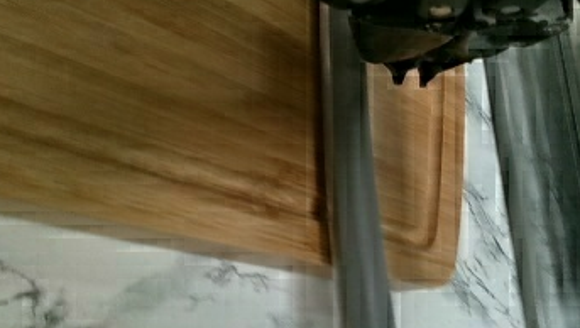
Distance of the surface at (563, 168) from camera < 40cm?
yes

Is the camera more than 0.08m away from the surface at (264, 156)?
yes

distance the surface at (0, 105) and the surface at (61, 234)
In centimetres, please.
~3.9cm

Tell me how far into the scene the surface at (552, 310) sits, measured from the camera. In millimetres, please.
~277mm

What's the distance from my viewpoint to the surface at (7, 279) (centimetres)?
~13.9cm

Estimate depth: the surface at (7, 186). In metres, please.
~0.128m

